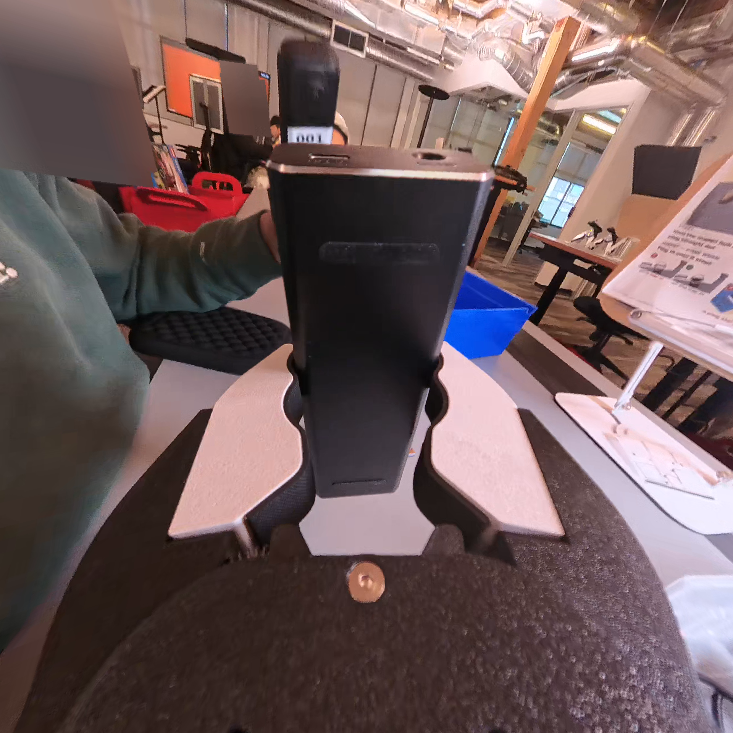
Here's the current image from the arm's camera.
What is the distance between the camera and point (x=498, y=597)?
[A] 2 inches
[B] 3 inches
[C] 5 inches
A
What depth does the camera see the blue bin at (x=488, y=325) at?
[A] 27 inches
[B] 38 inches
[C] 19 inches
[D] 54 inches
C
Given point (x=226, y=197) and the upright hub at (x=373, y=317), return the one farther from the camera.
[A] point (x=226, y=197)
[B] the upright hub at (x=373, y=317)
A
